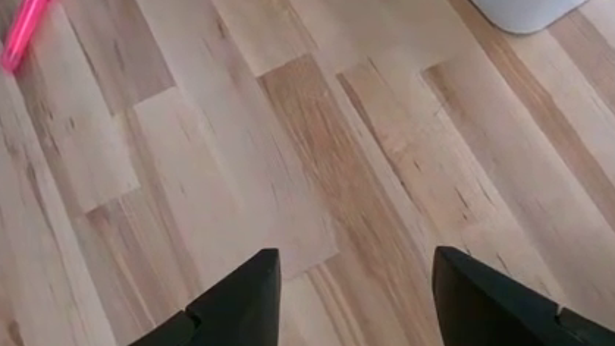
How far apart, point to point, are the surface at (466, 314) and the surface at (446, 203)? Answer: Approximately 0.187 meters
Say the depth of the surface at (156, 232). Answer: Approximately 0.265 meters
For this image, determine the depth of the surface at (466, 314). Answer: Approximately 0.085 meters
Tell me the distance from the viewpoint to the surface at (13, 91). Answer: Approximately 0.294 meters
Let me know the depth of the surface at (429, 18). Answer: Approximately 0.302 meters
what depth is the surface at (179, 71) at Answer: Approximately 0.295 meters
At what distance from the camera does the surface at (511, 19) appear? Answer: Approximately 0.285 meters
